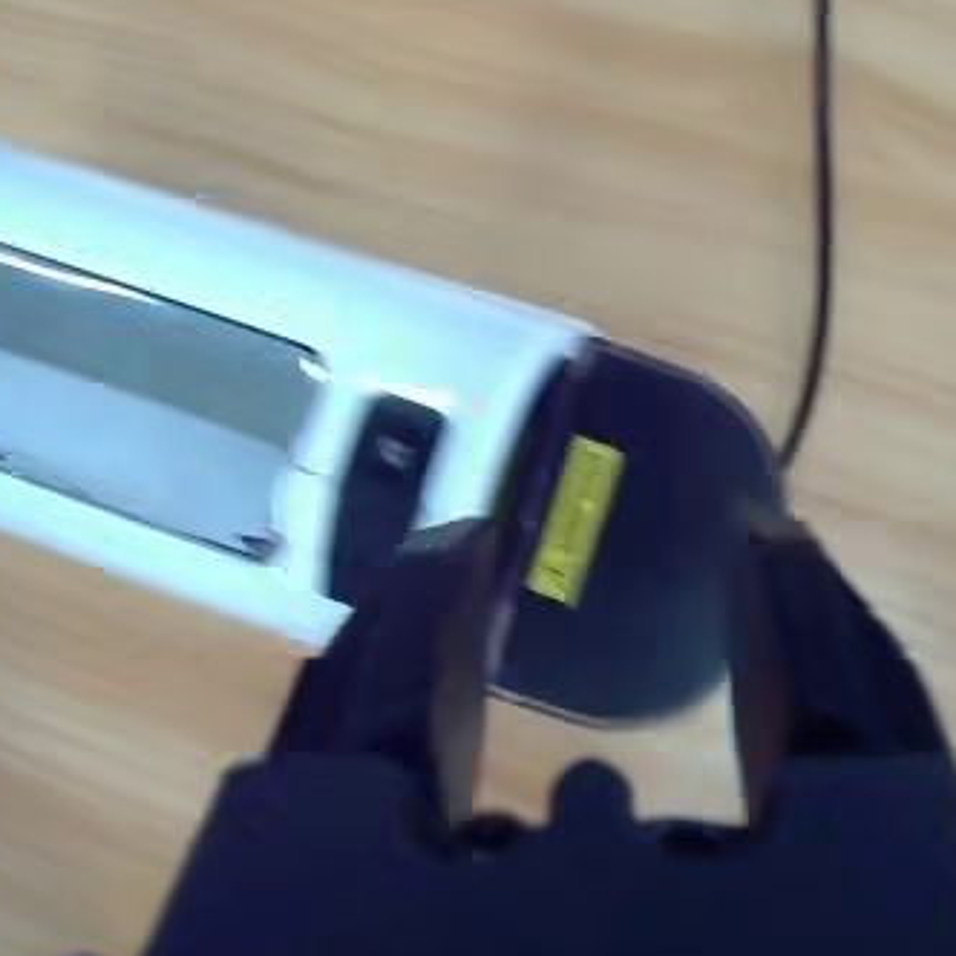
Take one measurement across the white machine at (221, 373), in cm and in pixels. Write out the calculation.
Physical size: about 9.1 cm
Opposite edges: (156, 585), (266, 230)
Apparent size = sqrt((266 - 156)^2 + (585 - 230)^2) = 372 px
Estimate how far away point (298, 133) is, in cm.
40.1
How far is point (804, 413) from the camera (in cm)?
38.4
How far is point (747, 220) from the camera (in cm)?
38.0
